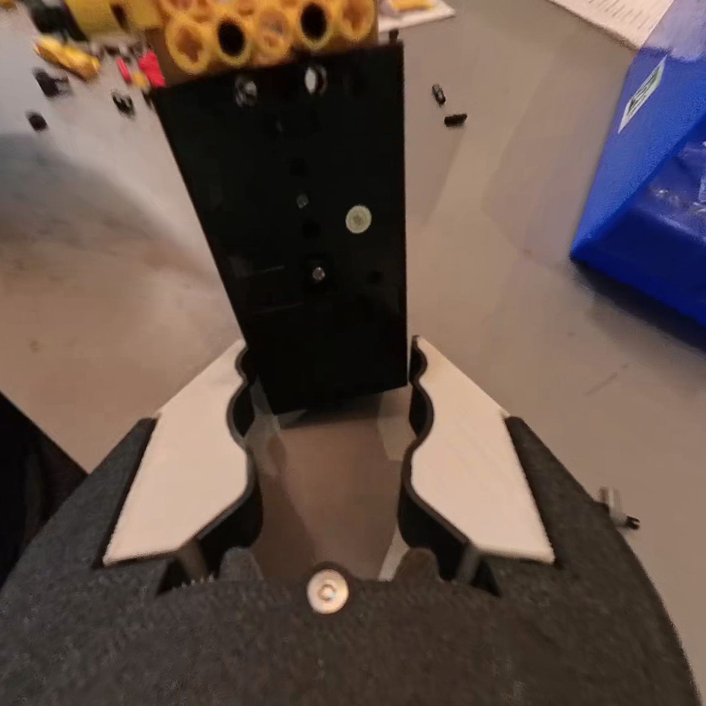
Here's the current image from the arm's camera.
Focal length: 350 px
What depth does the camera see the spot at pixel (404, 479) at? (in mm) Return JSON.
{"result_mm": 75}
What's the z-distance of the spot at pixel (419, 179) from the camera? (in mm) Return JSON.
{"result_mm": 229}
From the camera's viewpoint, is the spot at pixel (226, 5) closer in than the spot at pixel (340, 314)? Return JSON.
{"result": true}
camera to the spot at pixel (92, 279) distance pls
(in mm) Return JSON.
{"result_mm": 158}
